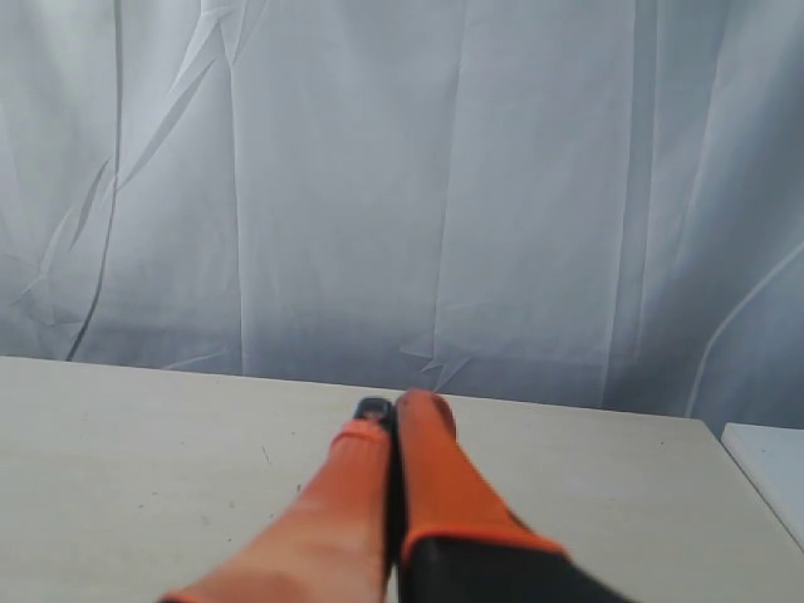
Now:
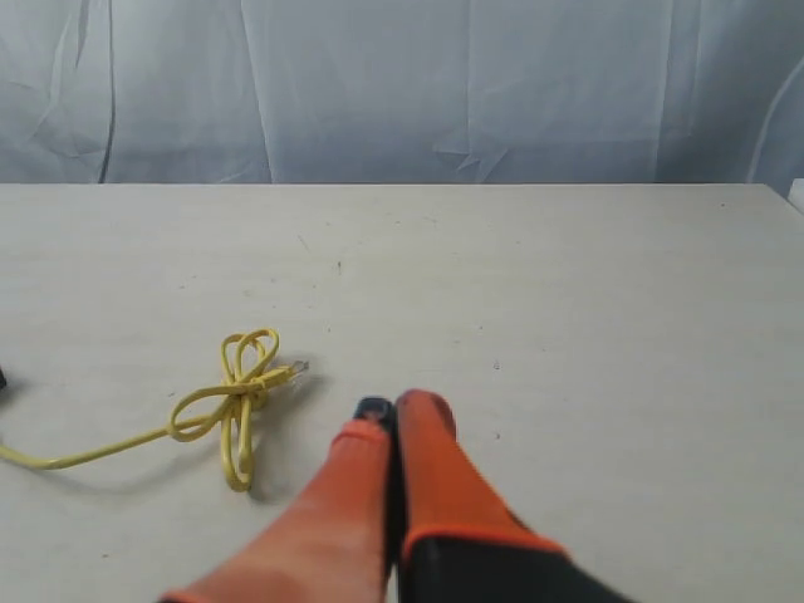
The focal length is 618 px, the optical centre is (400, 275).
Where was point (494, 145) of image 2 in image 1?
[457, 353]
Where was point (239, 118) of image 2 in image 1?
[219, 306]
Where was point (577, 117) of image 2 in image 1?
[534, 337]
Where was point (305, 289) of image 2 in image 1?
[262, 518]
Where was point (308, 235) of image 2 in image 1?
[271, 446]
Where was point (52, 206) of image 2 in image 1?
[21, 388]
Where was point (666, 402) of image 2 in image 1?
out of view
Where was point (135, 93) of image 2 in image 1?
[122, 275]
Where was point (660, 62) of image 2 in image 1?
[609, 299]
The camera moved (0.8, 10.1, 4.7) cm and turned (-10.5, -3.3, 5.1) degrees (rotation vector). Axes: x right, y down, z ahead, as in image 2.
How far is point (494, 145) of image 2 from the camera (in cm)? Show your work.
In image 1: (457, 353)
Lens distortion: small
With the camera's turn undone = (457, 353) rotated by (10.5, 3.3, -5.1) degrees = (494, 233)
Shift in y = 233 − 145 = 88 px
Pixels from centre = 233 − 275 = -42 px
Depth = (focal length × move down − pixels from centre × move ahead) / shift = (618 × 10.1 − (-42) × 4.7) / 88 = (6241.8 − (-197.4)) / 88 = 6439.2 / 88 = 73.2 cm
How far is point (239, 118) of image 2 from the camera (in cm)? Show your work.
In image 1: (219, 306)
Lens distortion: small
With the camera's turn undone = (219, 306) rotated by (10.5, 3.3, -5.1) degrees = (255, 207)
Shift in y = 207 − 118 = 89 px
Pixels from centre = 207 − 275 = -68 px
Depth = (focal length × move down − pixels from centre × move ahead) / shift = (618 × 10.1 − (-68) × 4.7) / 89 = (6241.8 − (-319.6)) / 89 = 6561.4 / 89 = 73.7 cm
